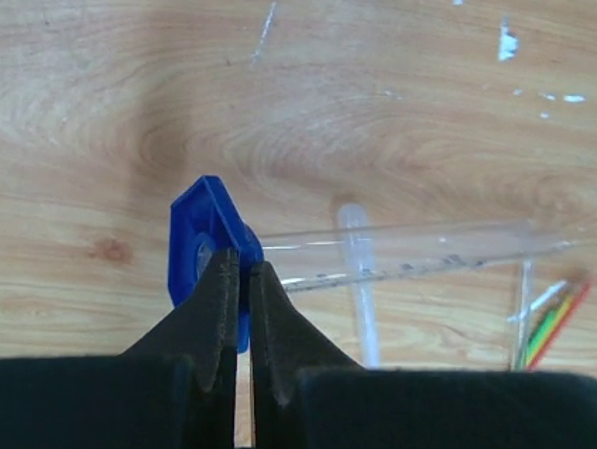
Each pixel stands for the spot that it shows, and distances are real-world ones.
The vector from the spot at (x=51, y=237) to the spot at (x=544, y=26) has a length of 21 cm.
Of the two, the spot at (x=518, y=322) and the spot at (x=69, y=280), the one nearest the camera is the spot at (x=69, y=280).
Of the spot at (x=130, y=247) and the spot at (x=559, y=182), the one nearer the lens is the spot at (x=130, y=247).
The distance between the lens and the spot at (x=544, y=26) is 21 cm.
